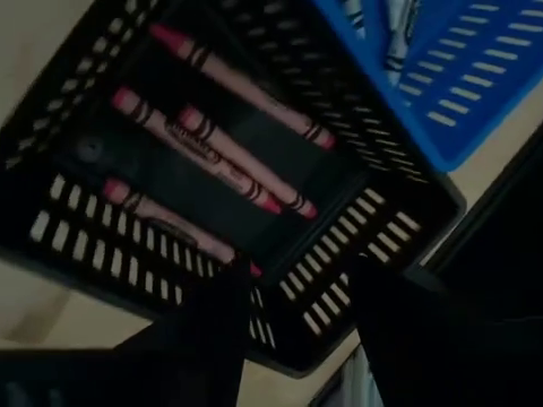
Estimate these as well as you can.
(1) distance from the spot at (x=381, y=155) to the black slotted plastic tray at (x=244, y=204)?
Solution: 6.8 cm
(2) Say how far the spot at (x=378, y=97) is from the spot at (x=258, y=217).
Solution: 8.9 cm
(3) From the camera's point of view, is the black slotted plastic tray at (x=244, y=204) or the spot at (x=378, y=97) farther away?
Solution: the black slotted plastic tray at (x=244, y=204)
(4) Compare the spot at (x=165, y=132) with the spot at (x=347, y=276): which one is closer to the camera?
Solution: the spot at (x=165, y=132)
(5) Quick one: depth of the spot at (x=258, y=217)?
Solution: 18.7 cm
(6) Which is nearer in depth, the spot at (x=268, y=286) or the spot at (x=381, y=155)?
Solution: the spot at (x=381, y=155)
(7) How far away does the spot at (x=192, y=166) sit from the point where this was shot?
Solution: 16.1 cm
